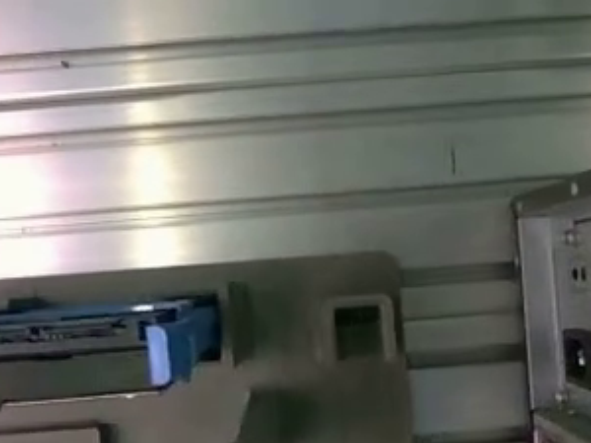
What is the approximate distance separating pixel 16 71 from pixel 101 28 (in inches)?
1.82

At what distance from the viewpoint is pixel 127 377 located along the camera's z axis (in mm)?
217

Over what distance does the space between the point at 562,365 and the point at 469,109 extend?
12.9cm

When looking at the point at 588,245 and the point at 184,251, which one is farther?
the point at 184,251

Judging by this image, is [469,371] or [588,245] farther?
[469,371]

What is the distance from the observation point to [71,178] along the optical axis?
380 mm

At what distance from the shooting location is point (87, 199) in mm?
379

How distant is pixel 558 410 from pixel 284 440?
12.7cm

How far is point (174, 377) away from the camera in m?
0.210

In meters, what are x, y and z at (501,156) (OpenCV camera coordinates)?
(0.100, -0.032, 0.380)

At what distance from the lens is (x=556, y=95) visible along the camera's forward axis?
1.256 ft

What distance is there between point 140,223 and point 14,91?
8.9 centimetres

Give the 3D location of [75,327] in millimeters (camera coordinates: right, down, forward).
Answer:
(-62, 30, 221)

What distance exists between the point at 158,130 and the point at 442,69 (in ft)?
0.465

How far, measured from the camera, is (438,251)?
1.237 feet

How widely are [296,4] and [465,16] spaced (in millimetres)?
83

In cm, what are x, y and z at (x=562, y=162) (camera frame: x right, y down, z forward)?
(13.1, -2.9, 38.0)

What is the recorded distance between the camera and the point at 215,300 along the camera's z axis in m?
0.331

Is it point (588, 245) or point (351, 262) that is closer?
point (588, 245)

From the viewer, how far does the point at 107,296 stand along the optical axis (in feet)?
1.206

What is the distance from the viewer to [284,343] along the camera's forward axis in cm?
36.7
